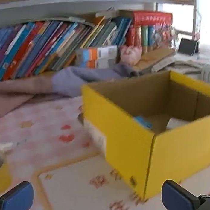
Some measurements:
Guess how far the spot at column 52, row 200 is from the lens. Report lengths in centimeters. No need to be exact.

31 cm

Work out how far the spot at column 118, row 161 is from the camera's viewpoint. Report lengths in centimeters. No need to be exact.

36 cm

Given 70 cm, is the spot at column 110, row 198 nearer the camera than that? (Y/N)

Y

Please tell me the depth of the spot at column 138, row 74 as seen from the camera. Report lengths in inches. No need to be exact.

30 in

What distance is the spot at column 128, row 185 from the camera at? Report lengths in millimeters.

346 mm

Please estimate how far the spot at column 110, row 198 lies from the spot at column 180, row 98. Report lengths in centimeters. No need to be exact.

31 cm

